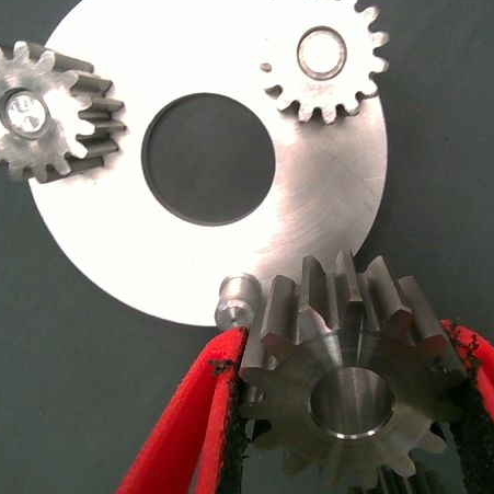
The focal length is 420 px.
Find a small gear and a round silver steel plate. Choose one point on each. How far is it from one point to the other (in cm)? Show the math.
Small gear: at (41, 111), depth ≈ 12.7 cm
Round silver steel plate: at (174, 33), depth ≈ 14.6 cm
Gap in the image plane ≈ 4.7 cm
Depth gap = 14.6 - 12.7 = 1.9 cm
Distance = √(gap in the image plane² + depth gap²) = √(4.7² + 1.9²) = 5.1 cm
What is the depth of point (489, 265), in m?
0.185
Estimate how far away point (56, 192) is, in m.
0.158
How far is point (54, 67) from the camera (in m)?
0.123
